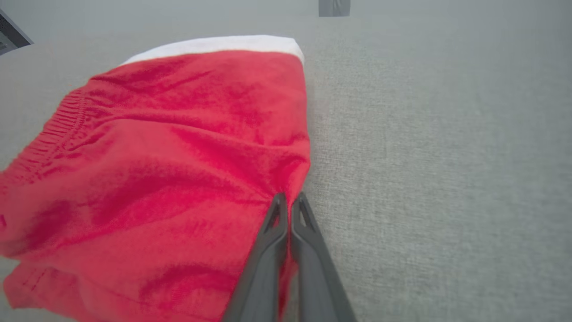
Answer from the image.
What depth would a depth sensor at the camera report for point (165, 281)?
It's 10.0 cm away.
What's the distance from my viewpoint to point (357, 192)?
Depth: 11.8 cm.
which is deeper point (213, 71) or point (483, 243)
Point (213, 71) is more distant.
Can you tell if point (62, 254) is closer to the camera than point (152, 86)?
yes
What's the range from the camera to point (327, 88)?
16.8 cm from the camera.
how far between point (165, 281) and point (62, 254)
I get 6.3 cm.
